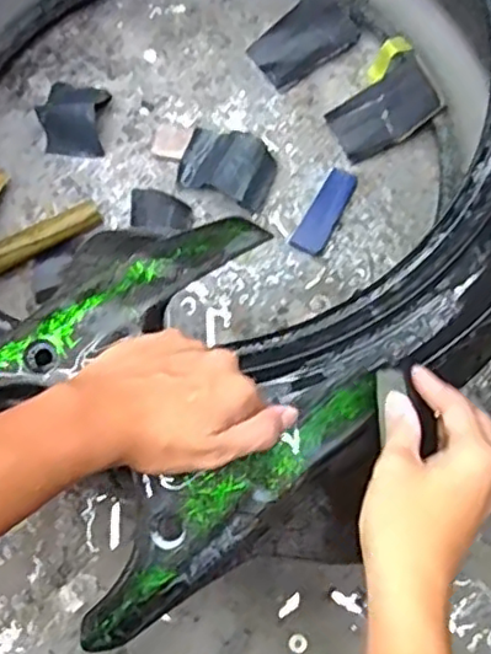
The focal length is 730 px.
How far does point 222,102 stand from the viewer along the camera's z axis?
0.836m

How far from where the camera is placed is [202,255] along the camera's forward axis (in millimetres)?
484

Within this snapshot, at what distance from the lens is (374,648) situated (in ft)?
1.127

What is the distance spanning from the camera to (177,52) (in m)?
0.856

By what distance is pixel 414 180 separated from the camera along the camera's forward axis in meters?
0.802

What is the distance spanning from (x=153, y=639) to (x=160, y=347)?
381 mm

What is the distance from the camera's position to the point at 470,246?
1.662ft

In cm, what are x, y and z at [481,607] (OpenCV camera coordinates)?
(22.2, 26.4, 66.6)

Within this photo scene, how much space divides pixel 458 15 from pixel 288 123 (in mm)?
233

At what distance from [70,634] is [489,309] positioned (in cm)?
48.1

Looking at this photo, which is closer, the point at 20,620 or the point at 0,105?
the point at 20,620

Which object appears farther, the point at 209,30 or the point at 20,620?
the point at 209,30

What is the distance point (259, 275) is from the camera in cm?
78.4

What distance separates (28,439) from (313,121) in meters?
0.586

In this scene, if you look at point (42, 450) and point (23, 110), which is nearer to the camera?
point (42, 450)

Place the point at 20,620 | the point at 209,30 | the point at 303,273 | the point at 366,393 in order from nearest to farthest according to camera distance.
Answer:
the point at 366,393 → the point at 20,620 → the point at 303,273 → the point at 209,30

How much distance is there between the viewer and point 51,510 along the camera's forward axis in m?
0.703

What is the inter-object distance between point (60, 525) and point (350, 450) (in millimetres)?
368

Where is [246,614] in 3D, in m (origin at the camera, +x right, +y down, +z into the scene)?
(0.001, 0.272, 0.677)

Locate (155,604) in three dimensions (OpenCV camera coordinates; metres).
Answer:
(-0.054, 0.166, 0.427)

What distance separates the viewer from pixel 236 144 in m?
0.796

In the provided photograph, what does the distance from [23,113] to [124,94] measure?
11.7 cm

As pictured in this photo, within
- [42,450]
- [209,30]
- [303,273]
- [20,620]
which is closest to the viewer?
[42,450]
